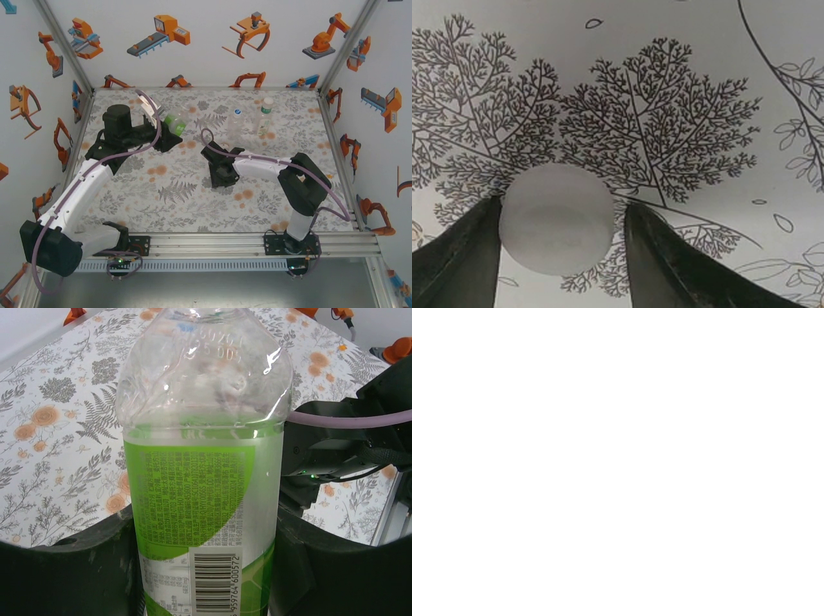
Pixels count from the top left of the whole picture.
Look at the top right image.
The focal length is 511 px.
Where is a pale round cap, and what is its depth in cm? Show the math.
Location: (556, 215)
Endpoints: (551, 274), (565, 165)
Apparent span = √((565 - 551)² + (274 - 165)²) = 110 px
Real span ≈ 3.2 cm
Depth = focal length × real span / apparent span = 511 × 3.2 / 110 = 14.9 cm
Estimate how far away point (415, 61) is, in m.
0.128
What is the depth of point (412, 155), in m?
0.144
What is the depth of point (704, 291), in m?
0.082
